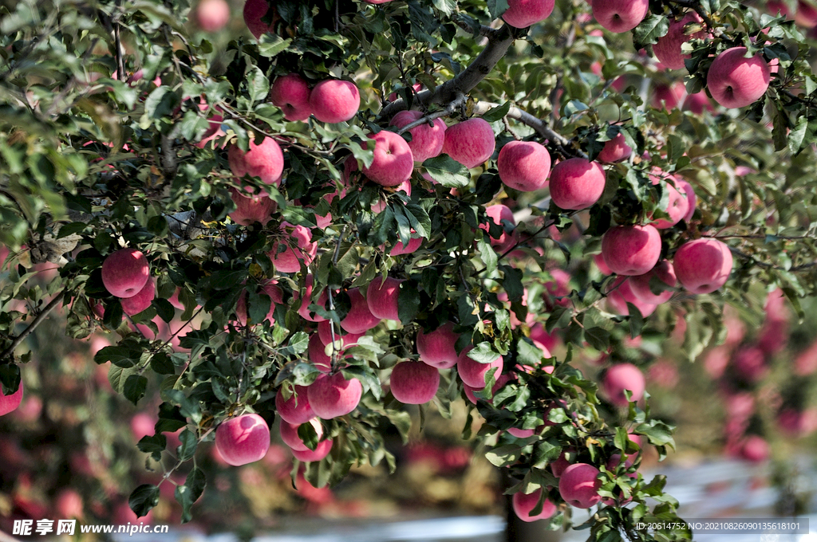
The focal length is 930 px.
Which of the ripe red apple at (738, 78) and the apple at (703, 265) is the camera farther from?
the apple
Across, is the apple at (703, 265) bigger than 0.03 m? True or false?
true
narrower than 0.06 m, the ripe red apple at (738, 78)? True or false?
false
